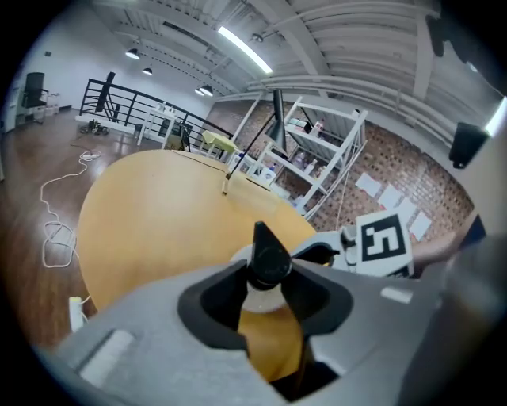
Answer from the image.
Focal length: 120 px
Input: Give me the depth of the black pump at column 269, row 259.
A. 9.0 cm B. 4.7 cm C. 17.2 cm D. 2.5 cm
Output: A.
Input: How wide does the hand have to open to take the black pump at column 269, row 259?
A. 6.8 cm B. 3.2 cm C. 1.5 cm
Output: B.
